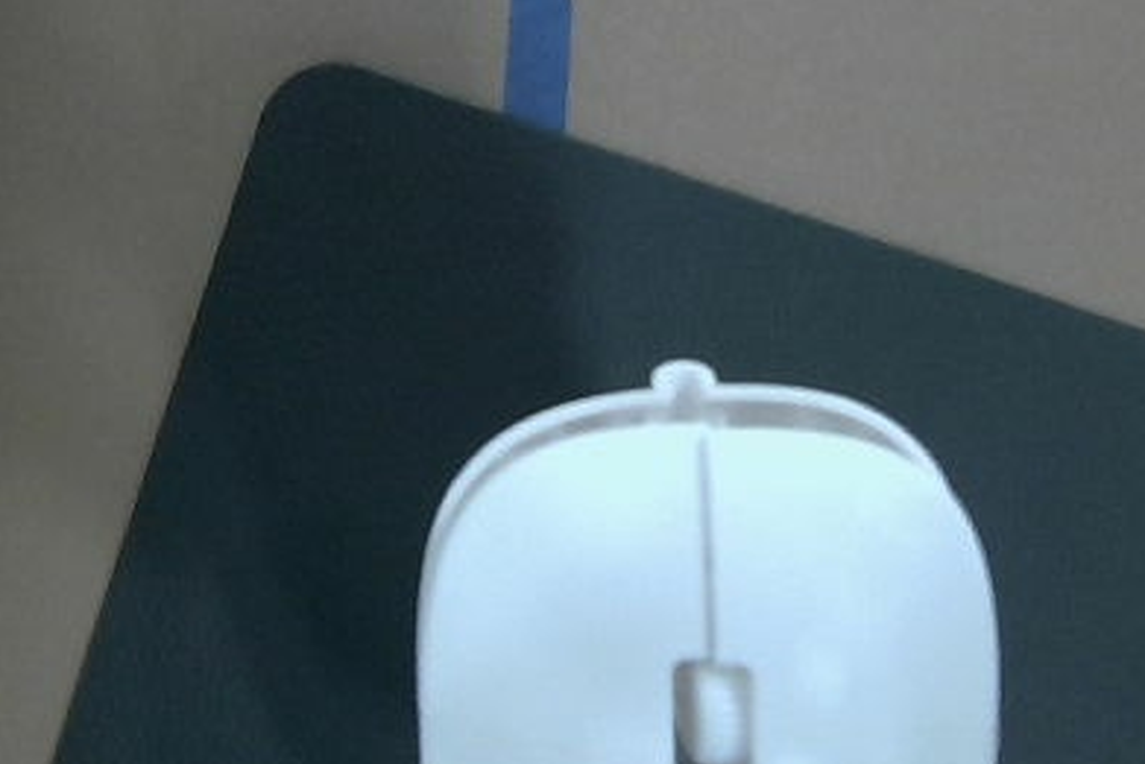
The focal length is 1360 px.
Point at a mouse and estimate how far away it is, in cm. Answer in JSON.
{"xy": [707, 607], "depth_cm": 13.9}
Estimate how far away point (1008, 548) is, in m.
0.226
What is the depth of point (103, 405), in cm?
19.4
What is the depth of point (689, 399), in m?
0.145
